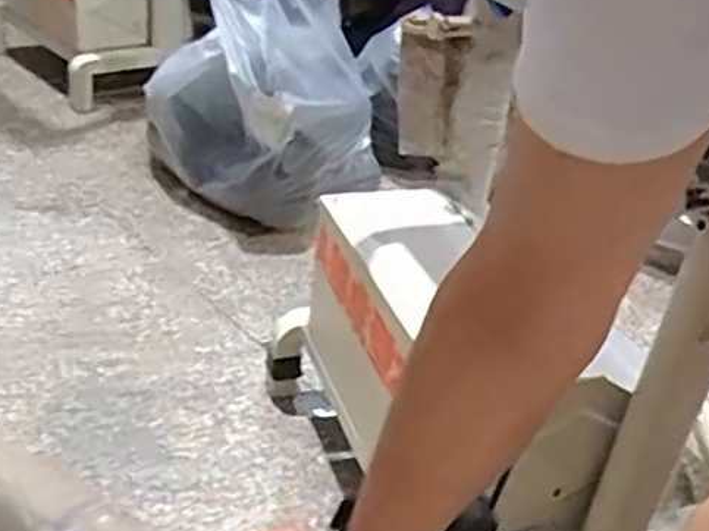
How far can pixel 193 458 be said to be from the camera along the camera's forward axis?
2.748ft

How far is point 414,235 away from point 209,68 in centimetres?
63.4

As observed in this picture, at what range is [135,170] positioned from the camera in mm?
1367

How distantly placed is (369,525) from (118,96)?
133.5 centimetres

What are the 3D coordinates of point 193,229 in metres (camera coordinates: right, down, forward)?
(-0.234, -0.052, 1.217)

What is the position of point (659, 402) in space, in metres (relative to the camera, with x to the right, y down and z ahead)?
(0.219, 0.098, 0.588)

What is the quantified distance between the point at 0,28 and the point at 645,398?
5.360 feet

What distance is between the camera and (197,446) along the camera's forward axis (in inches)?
33.59

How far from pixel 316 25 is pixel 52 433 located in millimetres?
795

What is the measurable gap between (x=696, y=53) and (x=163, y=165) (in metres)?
1.197

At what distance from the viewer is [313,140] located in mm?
1221

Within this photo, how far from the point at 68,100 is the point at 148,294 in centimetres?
62.9

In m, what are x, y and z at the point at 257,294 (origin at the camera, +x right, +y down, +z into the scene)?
(-0.128, 0.038, 1.107)

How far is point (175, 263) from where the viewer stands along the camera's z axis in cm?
113.8

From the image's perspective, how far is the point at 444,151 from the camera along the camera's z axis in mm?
828

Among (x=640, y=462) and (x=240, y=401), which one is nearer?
(x=640, y=462)

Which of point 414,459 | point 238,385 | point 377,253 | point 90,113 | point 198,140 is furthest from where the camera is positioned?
point 90,113

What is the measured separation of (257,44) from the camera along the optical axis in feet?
3.700

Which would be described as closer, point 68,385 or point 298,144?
point 68,385

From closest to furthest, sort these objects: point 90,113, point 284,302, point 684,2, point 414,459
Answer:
1. point 684,2
2. point 414,459
3. point 284,302
4. point 90,113

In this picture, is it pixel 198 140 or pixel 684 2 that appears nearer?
pixel 684 2

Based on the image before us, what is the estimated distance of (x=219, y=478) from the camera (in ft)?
2.672

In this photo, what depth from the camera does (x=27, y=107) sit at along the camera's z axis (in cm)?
152.8
